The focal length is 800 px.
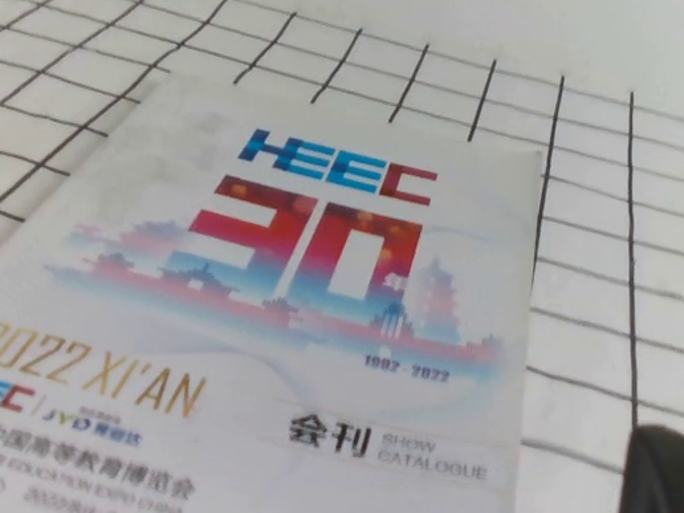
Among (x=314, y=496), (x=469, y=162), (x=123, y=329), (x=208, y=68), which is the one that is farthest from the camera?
(x=208, y=68)

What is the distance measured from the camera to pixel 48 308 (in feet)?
1.012

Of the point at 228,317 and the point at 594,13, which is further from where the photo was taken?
the point at 594,13

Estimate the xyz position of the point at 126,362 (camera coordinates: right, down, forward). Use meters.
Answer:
(-0.078, 0.038, 0.293)

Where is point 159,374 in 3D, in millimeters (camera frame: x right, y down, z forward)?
(-65, 42, 291)

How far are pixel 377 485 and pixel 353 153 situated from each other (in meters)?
0.210

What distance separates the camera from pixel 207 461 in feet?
0.869

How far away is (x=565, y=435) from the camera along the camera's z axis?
1.036 feet

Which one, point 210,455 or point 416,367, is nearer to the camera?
point 210,455

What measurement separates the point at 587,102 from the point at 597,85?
0.092 ft

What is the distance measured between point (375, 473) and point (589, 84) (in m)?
0.393

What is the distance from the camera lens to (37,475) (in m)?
0.253

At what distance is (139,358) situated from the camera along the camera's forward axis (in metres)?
0.295

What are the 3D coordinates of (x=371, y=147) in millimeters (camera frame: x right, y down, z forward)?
(16, -59, 436)

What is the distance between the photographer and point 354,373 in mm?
304

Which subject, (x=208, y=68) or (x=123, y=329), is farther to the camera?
(x=208, y=68)

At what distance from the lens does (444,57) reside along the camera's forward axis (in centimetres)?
56.9

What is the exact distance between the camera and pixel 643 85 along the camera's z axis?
563 millimetres

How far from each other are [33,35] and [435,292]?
31.6 centimetres

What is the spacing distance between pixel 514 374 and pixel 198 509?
133mm

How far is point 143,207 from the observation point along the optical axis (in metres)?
0.365

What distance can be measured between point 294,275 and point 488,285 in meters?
0.087

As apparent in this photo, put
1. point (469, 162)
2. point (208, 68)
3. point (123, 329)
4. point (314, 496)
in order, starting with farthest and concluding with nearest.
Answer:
point (208, 68) → point (469, 162) → point (123, 329) → point (314, 496)
